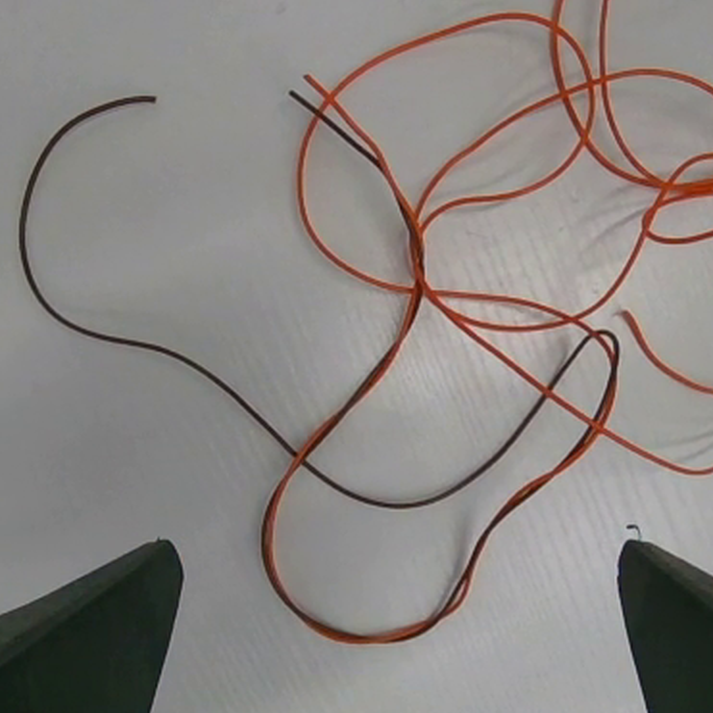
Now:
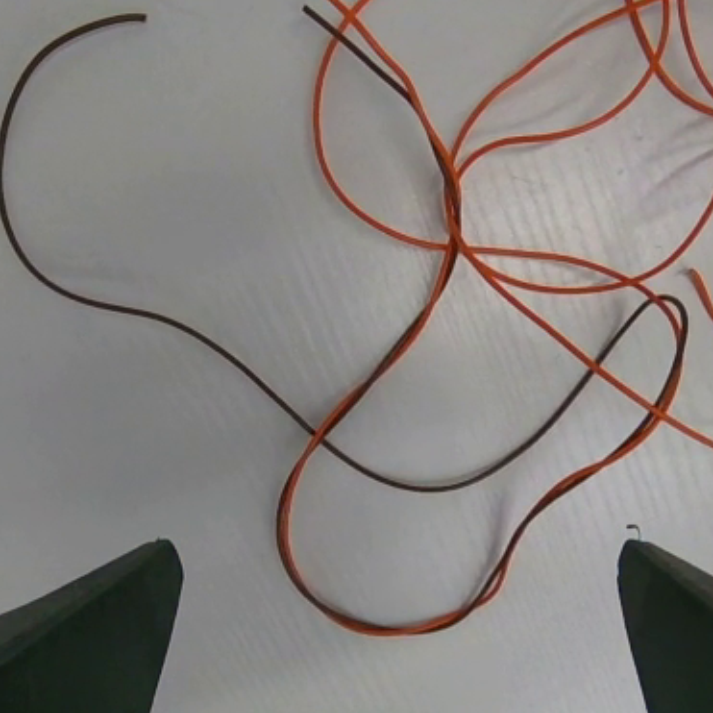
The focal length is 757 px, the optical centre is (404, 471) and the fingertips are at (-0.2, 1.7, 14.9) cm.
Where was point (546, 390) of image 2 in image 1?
[503, 416]
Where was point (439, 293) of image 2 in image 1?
[406, 330]
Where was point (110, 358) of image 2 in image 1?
[115, 387]
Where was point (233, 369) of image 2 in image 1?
[225, 396]
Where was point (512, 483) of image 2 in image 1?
[474, 500]
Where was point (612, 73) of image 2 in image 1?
[550, 147]
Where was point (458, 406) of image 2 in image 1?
[425, 431]
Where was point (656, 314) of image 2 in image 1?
[595, 347]
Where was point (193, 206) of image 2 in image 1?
[192, 255]
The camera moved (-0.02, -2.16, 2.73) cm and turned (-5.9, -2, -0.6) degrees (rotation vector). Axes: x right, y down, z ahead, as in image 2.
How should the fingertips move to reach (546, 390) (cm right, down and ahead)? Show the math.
Match in image 1: (503, 416)
Lens distortion: small
Corrected for the turn = (503, 416) rotated by (5.9, 2, 0.6) degrees = (532, 337)
Disparity in y = 337 − 390 = -53 px
Pixels from centre = 337 − 471 = -134 px
Depth = (focal length × move down − pixels from centre × move ahead) / disparity = (757 × (-2.16) − (-134) × 2.73) / (-53) = (-1635.12 − (-365.82)) / (-53) = -1269.3 / (-53) = 23.9 cm
Right of the camera = (x − centre x) × depth / focal length = (546 − 404) × 23.9 / 757 = 4.5 cm
Down from the camera = (y − centre y) × depth / focal length = (390 − 471) × 23.9 / 757 = -2.6 cm
From the fingertips = (right, down, depth) − fingertips = (4.5, -2.6, 23.9) − (-0.2, 1.7, 14.9) = (4.7, -4.3, 9.0) cm
Between the fingers? no
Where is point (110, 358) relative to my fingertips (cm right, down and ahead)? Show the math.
Match in image 1: (115, 387)
Lens distortion: small
Corrected for the turn = (115, 387) rotated by (5.9, 2, 0.6) degrees = (142, 306)
Disparity in y = 306 − 358 = -52 px
Pixels from centre = 306 − 471 = -165 px
Depth = (focal length × move down − pixels from centre × move ahead) / disparity = (757 × (-2.16) − (-165) × 2.73) / (-52) = (-1635.12 − (-450.45)) / (-52) = -1184.67 / (-52) = 22.8 cm
Right of the camera = (x − centre x) × depth / focal length = (110 − 404) × 22.8 / 757 = -8.9 cm
Down from the camera = (y − centre y) × depth / focal length = (358 − 471) × 22.8 / 757 = -3.4 cm
From the fingertips = (right, down, depth) − fingertips = (-8.9, -3.4, 22.8) − (-0.2, 1.7, 14.9) = (-8.7, -5.1, 7.9) cm
Between the fingers? no
